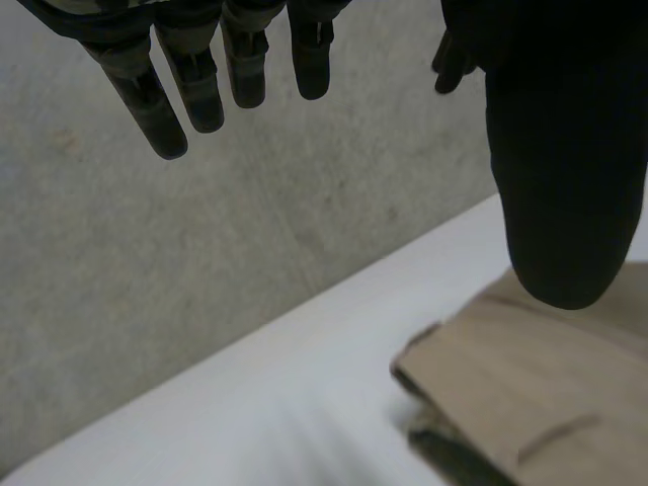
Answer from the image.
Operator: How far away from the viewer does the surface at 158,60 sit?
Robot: That's 62.2 centimetres.
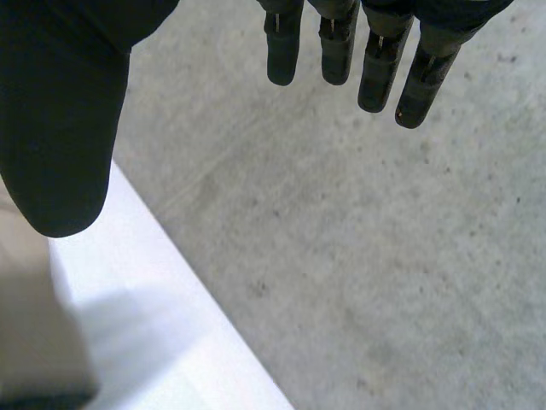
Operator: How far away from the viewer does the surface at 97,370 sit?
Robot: That's 29.9 centimetres.
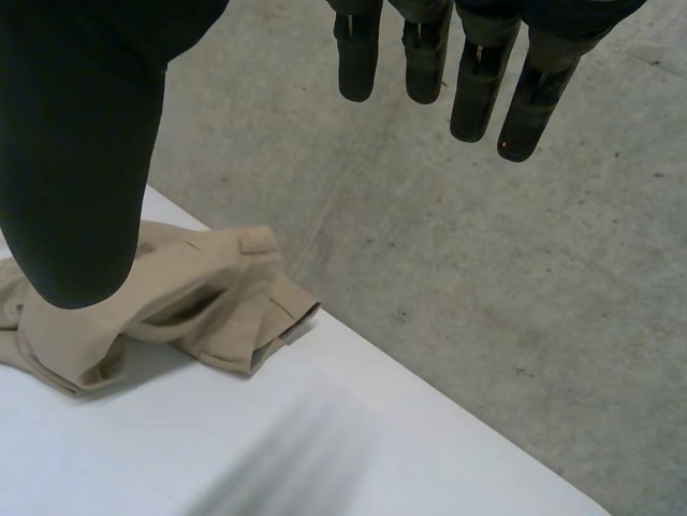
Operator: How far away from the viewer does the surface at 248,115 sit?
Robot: That's 77.5 centimetres.
